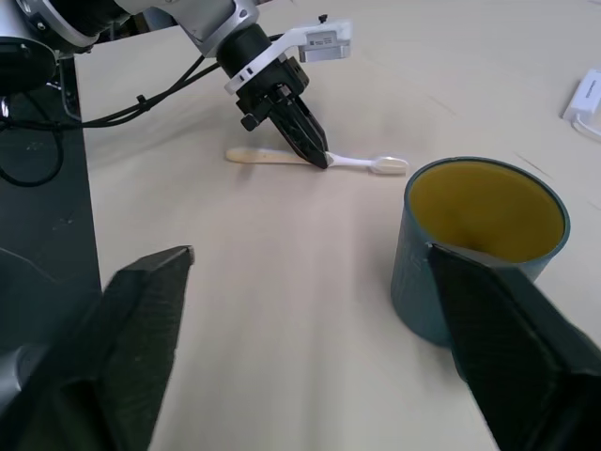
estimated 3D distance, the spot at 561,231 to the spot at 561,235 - 3 millimetres
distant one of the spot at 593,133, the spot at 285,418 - the spot at 593,133
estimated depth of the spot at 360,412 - 216 millimetres
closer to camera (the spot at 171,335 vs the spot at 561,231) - the spot at 171,335
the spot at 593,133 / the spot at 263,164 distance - 335 millimetres
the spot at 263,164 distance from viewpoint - 374 millimetres
